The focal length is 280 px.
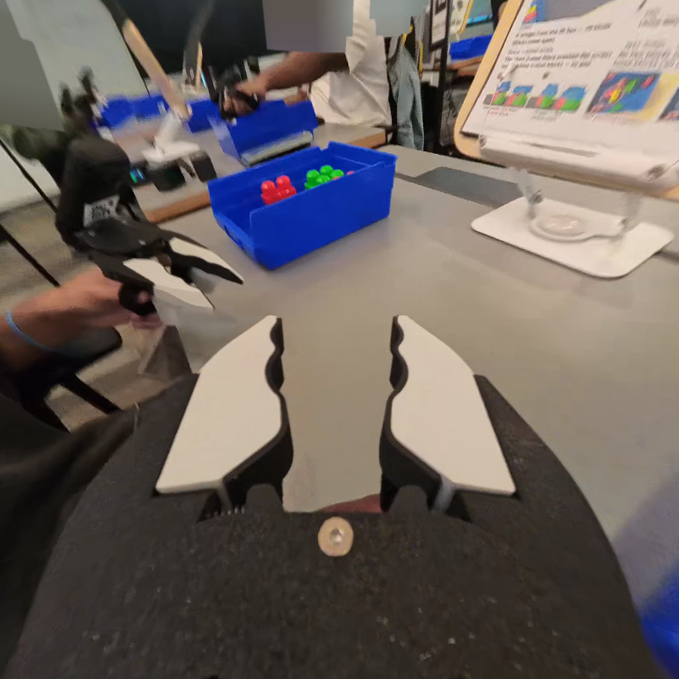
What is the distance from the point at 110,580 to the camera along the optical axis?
47 mm

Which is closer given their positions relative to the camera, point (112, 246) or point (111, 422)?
point (112, 246)

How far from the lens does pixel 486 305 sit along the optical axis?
1.175 feet

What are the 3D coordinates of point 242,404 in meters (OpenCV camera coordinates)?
(-0.027, 0.018, 0.080)

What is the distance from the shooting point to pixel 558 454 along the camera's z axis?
0.230 meters

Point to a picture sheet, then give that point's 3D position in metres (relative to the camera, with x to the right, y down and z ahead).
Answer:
(587, 74), at (0.266, -0.285, 0.305)

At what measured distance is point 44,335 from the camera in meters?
0.370

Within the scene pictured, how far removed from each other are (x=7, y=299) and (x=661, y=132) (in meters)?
3.271

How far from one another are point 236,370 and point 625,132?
0.432 m

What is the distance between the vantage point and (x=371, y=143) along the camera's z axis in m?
0.900

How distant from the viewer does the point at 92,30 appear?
9.564ft

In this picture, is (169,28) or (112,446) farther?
(169,28)

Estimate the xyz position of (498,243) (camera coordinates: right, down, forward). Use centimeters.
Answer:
(25.2, -15.2, 45.1)

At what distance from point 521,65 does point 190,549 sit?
545 millimetres

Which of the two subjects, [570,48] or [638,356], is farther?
[570,48]

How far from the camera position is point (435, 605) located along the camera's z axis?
42 mm

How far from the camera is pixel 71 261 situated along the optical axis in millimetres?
2357

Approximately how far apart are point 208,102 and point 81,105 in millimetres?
1141
